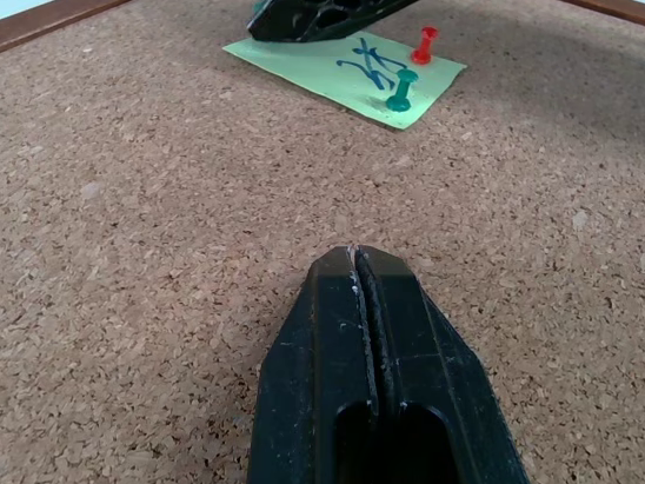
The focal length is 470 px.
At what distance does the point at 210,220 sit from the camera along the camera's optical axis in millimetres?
115

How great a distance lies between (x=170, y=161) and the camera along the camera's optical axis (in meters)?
0.126

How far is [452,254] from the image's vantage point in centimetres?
11.4

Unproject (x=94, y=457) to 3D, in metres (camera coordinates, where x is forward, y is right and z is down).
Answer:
(0.080, -0.040, 0.038)

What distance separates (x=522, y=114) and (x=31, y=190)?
149mm

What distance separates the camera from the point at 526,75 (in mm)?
170

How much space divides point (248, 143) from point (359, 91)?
0.044m

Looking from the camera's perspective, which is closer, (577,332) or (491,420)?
(491,420)

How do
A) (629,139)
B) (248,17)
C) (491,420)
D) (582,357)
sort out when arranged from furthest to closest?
(248,17), (629,139), (582,357), (491,420)

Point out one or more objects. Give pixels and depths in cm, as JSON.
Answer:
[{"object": "red pushpin", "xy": [423, 45], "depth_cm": 16.3}, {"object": "green pushpin", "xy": [400, 90], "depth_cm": 14.5}]

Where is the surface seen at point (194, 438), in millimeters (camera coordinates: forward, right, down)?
(84, -23, 35)

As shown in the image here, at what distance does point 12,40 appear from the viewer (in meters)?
0.157

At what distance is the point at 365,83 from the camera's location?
0.156 m

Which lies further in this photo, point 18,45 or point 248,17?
point 248,17

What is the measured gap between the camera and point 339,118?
14.5 centimetres

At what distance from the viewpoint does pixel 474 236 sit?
119 millimetres

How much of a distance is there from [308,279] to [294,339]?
18 millimetres

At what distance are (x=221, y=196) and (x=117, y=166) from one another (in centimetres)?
3.1
